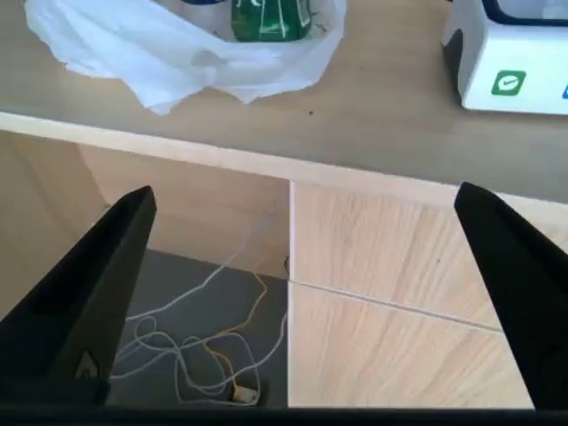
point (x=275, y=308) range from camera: 120.6 centimetres
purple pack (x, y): purple pack not found
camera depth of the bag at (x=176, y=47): 24.9 centimetres
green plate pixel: no green plate in this image
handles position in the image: no handles visible
